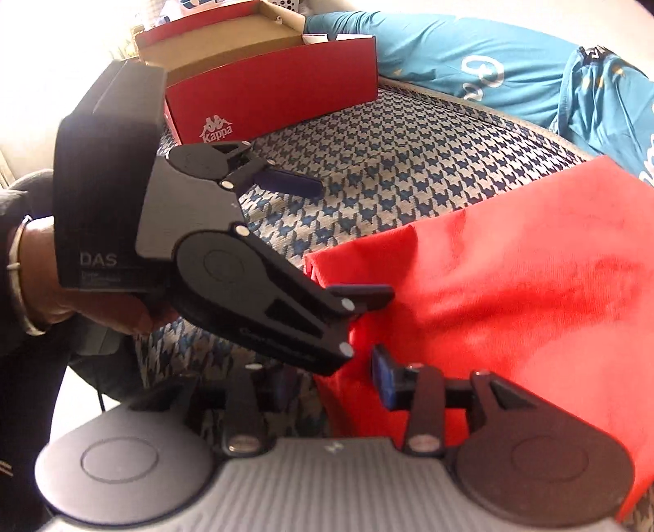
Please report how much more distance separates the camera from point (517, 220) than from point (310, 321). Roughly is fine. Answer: around 66 millimeters
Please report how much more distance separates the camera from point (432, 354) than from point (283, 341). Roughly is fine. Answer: around 43 millimeters
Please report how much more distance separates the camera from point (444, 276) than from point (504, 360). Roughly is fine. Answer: around 41 millimeters
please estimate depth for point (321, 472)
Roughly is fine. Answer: around 51 millimeters
